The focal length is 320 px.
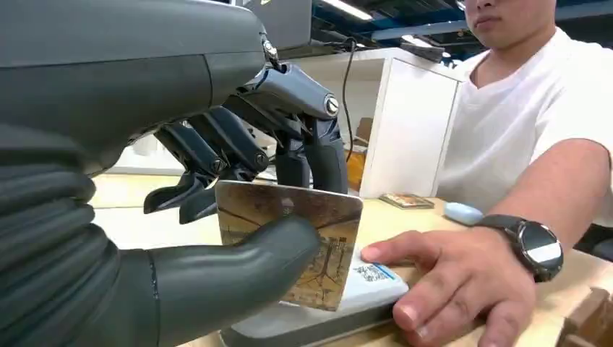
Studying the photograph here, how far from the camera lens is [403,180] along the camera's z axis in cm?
55.2

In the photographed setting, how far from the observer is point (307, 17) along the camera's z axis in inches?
24.09

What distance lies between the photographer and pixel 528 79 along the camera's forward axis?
57.2 cm
